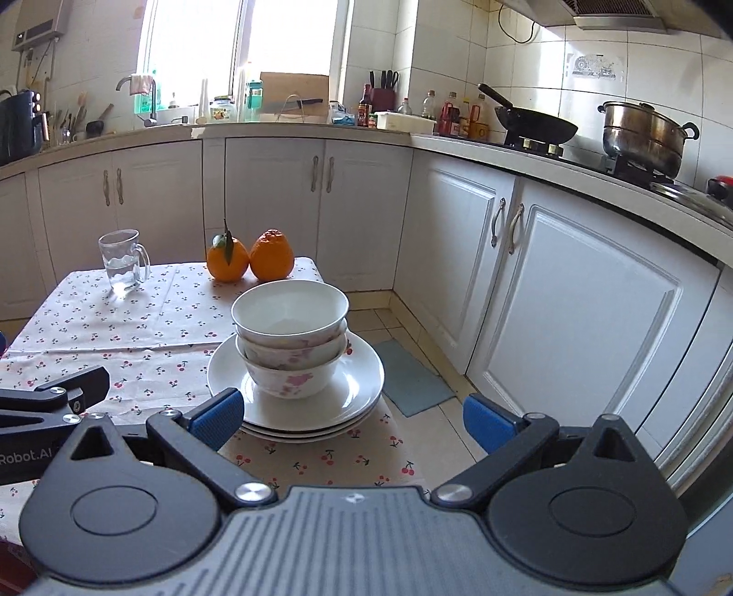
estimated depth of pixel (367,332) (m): 1.462
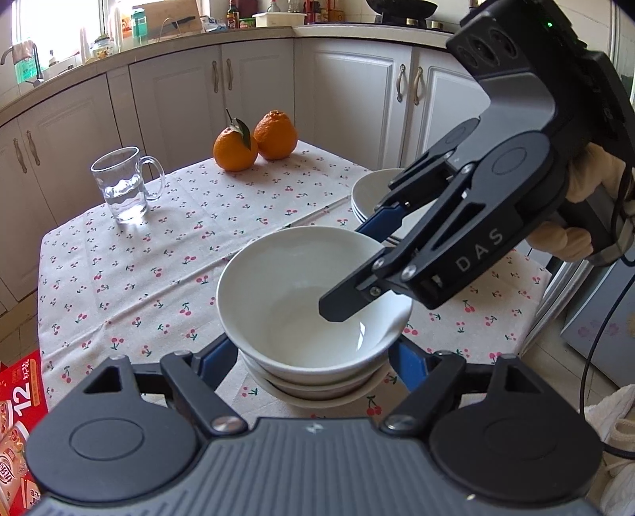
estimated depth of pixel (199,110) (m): 1.017
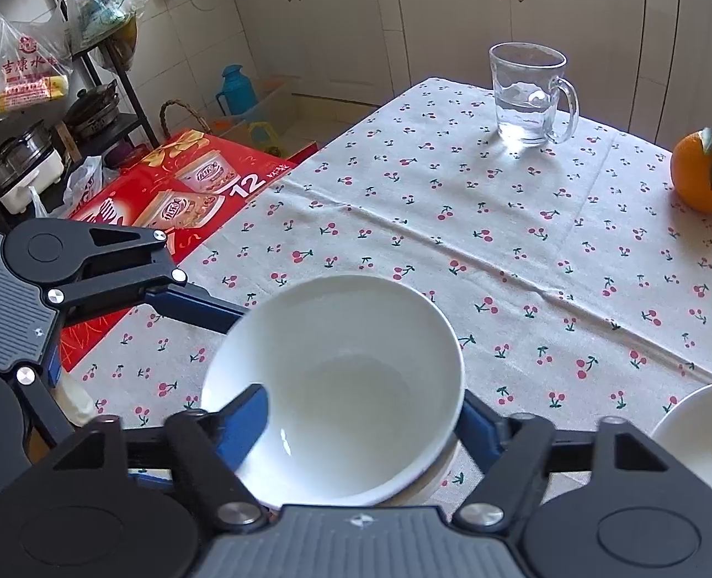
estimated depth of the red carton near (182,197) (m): 0.488
